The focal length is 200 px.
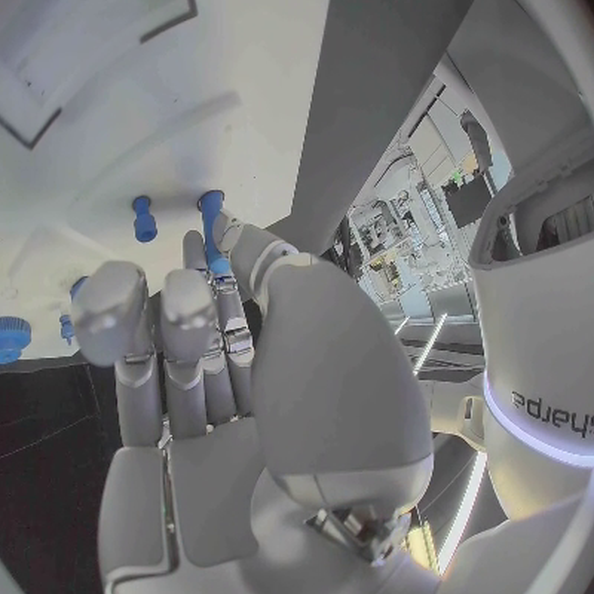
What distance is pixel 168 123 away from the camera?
68 mm

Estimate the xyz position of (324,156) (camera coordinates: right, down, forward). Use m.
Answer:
(0.030, -0.112, 0.181)

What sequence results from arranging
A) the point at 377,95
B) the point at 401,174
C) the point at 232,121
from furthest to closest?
the point at 401,174 > the point at 377,95 > the point at 232,121

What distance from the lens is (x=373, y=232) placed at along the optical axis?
3.290 meters

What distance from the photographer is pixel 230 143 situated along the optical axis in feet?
0.346

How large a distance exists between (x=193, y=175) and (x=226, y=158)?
0.077 feet

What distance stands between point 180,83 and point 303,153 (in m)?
0.119

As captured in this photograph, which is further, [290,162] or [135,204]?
[290,162]

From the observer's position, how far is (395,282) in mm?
3392

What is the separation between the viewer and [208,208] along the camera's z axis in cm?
12.1

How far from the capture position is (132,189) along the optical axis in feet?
0.267

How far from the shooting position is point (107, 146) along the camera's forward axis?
54mm

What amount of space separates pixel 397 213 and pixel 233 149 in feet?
11.285

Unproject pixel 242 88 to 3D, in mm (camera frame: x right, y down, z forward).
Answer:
(-25, -87, 79)

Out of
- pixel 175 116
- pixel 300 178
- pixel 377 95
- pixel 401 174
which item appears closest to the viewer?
pixel 175 116

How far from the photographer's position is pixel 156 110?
59 millimetres

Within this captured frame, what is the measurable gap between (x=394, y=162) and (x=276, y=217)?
283.6 centimetres

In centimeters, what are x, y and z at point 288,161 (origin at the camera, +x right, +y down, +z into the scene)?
(-0.5, -9.3, 15.7)

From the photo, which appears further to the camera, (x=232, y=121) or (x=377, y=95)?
(x=377, y=95)

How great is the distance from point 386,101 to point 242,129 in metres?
0.145

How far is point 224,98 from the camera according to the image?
3.07 inches

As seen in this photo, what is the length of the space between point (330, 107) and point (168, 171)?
121mm

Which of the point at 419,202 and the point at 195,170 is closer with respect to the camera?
the point at 195,170
